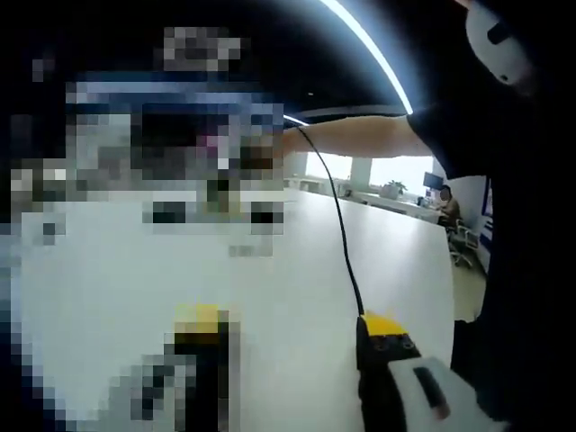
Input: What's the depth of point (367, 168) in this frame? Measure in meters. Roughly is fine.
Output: about 4.31 m
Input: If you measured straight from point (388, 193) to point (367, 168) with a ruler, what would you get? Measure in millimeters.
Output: about 2157 mm
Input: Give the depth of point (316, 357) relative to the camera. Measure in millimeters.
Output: about 103 mm
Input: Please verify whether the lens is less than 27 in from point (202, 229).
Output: yes
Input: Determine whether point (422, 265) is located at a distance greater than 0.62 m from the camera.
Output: no
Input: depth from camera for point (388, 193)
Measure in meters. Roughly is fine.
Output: about 2.44 m
